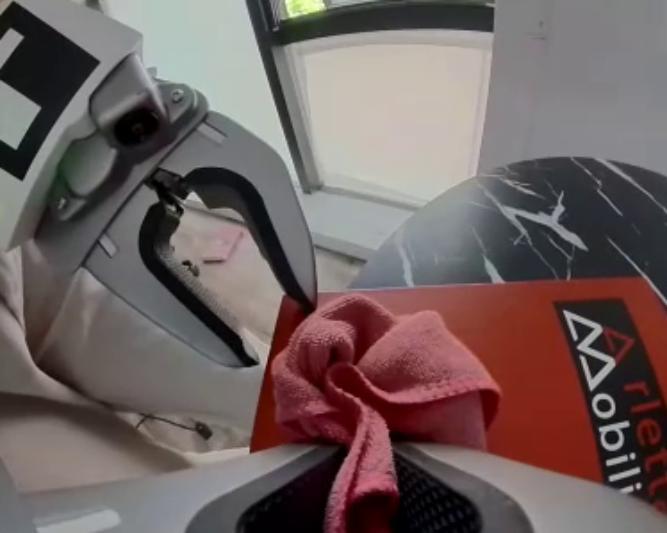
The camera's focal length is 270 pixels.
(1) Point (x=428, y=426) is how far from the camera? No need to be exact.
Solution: 9 cm
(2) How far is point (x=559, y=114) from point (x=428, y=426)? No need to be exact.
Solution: 69 cm
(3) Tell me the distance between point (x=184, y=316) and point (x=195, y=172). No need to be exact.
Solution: 7 cm
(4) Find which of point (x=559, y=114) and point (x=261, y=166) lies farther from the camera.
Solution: Point (x=559, y=114)
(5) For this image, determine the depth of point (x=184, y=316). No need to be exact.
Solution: 12 cm
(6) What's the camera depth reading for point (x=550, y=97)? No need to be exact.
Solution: 42 cm
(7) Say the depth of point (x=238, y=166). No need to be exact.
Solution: 13 cm
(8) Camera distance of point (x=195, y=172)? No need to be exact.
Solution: 12 cm
